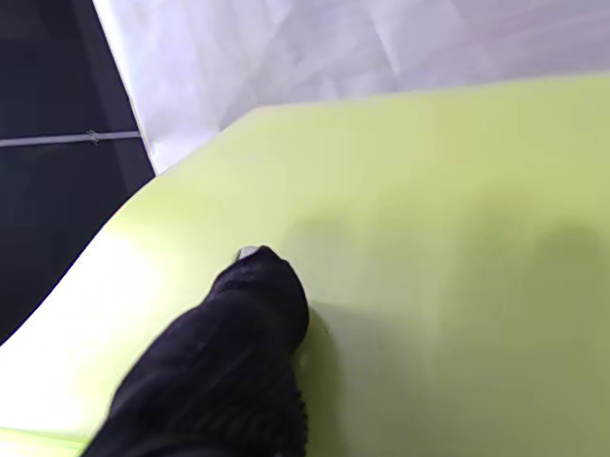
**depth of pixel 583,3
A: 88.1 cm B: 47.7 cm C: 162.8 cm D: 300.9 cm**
B

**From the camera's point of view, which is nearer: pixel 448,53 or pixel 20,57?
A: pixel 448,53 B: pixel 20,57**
A

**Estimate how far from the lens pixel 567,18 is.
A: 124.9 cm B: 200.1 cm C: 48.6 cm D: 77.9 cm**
C

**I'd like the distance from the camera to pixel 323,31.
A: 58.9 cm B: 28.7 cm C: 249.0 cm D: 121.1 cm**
A

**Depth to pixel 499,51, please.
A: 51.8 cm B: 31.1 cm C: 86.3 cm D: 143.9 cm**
A

